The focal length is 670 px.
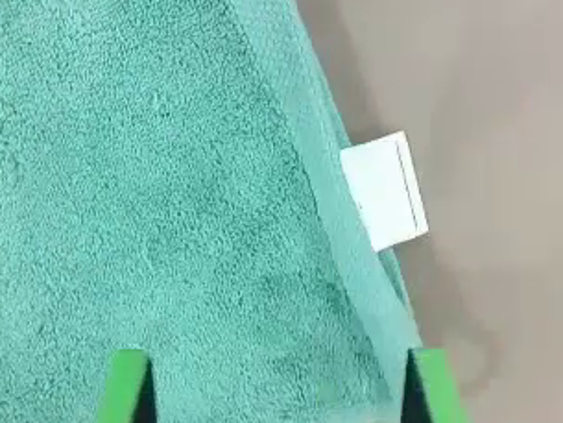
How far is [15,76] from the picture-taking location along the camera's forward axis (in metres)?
0.192

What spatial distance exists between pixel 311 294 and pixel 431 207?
4.4cm

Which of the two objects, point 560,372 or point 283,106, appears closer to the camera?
point 283,106

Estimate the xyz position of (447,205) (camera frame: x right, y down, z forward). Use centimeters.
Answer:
(4.9, -0.2, 19.5)

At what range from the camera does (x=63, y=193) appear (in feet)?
0.656

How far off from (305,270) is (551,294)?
7.9 centimetres

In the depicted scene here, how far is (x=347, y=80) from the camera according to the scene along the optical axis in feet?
0.615

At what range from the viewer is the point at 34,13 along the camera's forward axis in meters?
0.187

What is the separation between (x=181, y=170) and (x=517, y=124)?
3.91 inches

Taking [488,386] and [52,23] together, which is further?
[488,386]

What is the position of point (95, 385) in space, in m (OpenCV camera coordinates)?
(-0.063, 0.059, 0.218)

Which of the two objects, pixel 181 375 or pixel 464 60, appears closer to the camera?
pixel 464 60

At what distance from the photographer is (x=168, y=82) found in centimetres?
18.8

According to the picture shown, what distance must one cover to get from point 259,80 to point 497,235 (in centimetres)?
8.5

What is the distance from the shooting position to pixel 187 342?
20.8 cm

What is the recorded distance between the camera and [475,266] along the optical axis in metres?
0.199

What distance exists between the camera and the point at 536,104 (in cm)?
18.5

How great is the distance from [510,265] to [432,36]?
2.89 inches

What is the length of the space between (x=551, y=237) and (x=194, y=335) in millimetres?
115

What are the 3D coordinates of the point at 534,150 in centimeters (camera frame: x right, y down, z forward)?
(7.5, -1.8, 18.8)

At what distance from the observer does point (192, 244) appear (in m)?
0.198
